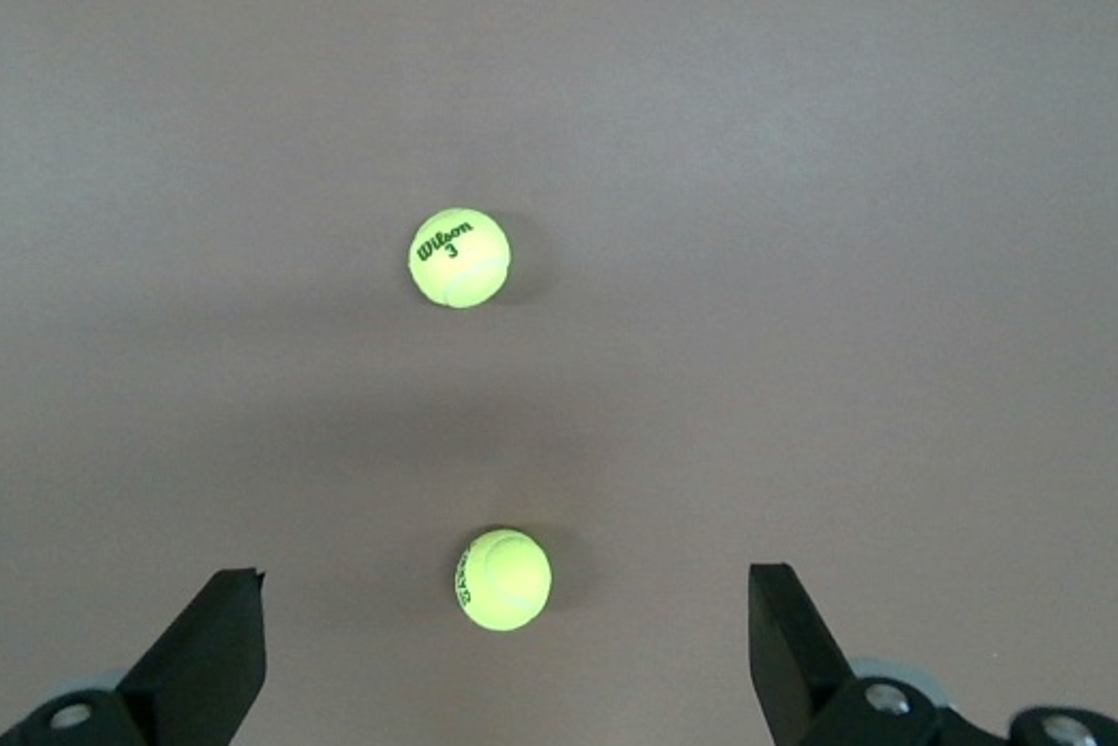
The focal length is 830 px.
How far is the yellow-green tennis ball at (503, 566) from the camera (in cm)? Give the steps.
Real size ≈ 6.6 cm
Opposite edges: (503, 529), (503, 629)
Size in the image = 629 - 529 = 100 px
Depth = focal length * real size / size in the image = 830 * 6.6 / 100 = 54.8 cm
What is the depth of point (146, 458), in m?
0.623
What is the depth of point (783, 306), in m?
0.592
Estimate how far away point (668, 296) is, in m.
0.595
